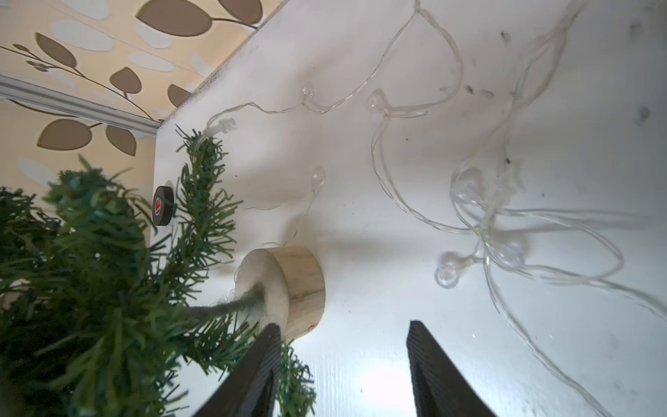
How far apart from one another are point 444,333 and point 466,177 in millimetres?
112

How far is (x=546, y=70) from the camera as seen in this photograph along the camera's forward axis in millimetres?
153

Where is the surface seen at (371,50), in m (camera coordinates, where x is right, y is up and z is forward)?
(0.033, 0.147, 0.238)

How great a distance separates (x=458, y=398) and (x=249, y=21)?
1.595 feet

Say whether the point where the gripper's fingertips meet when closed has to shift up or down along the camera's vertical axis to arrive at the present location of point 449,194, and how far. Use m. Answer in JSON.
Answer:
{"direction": "up", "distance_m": 0.058}

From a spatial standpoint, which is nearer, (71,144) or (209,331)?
(209,331)

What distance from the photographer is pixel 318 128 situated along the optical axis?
0.273m

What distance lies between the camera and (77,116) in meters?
0.601

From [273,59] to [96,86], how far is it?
495mm

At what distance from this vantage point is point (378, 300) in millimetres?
211

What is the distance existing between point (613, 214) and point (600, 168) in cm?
2.6

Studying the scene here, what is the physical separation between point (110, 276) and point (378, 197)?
0.605 feet

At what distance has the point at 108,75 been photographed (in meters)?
0.492

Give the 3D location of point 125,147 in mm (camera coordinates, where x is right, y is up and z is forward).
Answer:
(-619, 154, 675)

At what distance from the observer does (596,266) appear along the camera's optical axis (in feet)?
0.437

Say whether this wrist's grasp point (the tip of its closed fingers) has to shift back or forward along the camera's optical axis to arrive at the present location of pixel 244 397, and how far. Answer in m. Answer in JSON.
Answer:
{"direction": "back", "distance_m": 0.032}

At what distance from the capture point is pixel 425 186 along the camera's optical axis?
0.638ft

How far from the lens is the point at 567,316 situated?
5.45 inches

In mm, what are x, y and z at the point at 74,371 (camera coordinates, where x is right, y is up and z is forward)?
(-90, -53, 80)

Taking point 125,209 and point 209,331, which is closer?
point 125,209

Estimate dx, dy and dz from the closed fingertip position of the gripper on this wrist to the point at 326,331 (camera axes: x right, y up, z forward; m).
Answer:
(-0.014, -0.073, 0.148)

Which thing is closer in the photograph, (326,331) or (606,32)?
(606,32)

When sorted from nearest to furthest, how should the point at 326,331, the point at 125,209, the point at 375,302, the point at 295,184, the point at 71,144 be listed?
1. the point at 125,209
2. the point at 375,302
3. the point at 326,331
4. the point at 295,184
5. the point at 71,144

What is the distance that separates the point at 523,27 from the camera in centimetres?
16.3

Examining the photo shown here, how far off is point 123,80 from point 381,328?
687mm

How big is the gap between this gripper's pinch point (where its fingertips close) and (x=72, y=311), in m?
0.112

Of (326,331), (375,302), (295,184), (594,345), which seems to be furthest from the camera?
(295,184)
